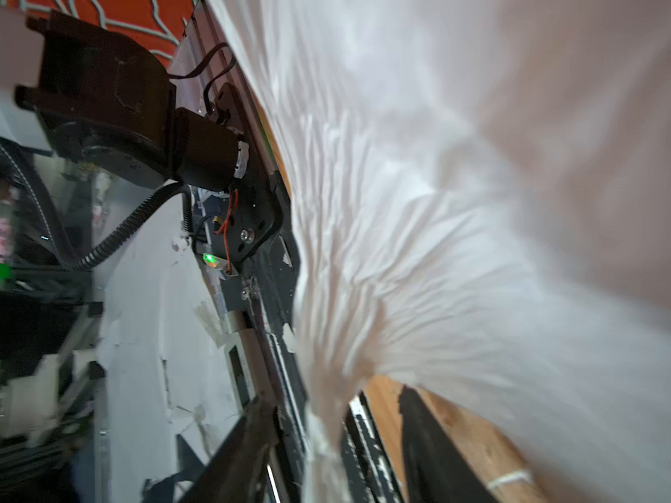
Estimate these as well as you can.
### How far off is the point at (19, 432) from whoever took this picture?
64.1 cm.

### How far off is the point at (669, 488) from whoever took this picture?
10.3 cm.

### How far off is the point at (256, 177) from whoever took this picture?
27.0 cm.

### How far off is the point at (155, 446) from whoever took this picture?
35.8 cm.

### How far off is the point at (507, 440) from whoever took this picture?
13.3 cm.

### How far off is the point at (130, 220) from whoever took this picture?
20.3 cm.

